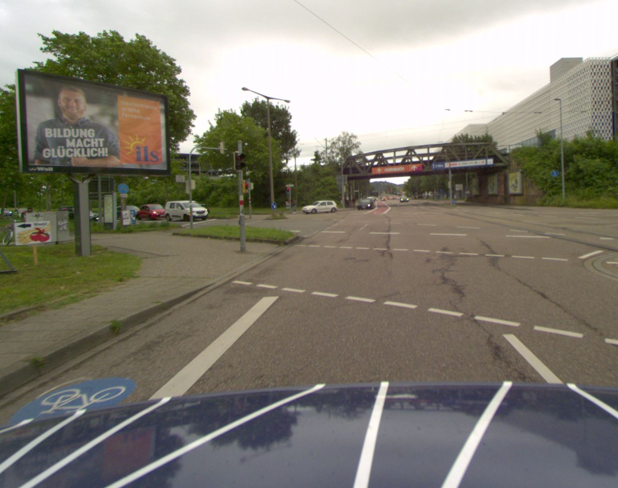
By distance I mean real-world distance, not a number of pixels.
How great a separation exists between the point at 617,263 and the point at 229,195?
6598cm

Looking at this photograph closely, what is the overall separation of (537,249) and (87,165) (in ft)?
44.7

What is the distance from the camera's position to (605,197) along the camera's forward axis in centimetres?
2543

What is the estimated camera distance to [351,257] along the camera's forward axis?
1062 centimetres

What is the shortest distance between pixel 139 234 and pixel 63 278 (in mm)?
14533

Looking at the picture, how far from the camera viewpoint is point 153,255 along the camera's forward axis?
13.1 metres

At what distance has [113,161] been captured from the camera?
42.1 ft

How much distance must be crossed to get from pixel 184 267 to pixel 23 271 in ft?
11.2

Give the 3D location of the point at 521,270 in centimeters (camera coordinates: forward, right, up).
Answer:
(718, 459, -60)

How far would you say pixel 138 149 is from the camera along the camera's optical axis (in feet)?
43.4

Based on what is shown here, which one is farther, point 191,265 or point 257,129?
point 257,129

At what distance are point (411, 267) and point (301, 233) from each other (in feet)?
36.3

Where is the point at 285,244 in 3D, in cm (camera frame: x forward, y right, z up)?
(1393, -73, 2)

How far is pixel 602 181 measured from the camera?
26943mm

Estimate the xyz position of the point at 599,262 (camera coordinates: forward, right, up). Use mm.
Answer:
(7348, 6718, -493)

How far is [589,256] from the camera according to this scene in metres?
7.94

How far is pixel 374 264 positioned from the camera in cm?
905

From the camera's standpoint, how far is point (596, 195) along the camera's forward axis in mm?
26604

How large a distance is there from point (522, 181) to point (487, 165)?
37.5 ft

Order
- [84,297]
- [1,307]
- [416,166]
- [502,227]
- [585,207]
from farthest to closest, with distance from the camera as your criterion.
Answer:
1. [416,166]
2. [585,207]
3. [502,227]
4. [84,297]
5. [1,307]

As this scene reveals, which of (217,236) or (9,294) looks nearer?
(9,294)

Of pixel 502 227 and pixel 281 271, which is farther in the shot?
pixel 502 227

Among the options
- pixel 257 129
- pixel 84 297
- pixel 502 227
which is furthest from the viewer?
pixel 257 129
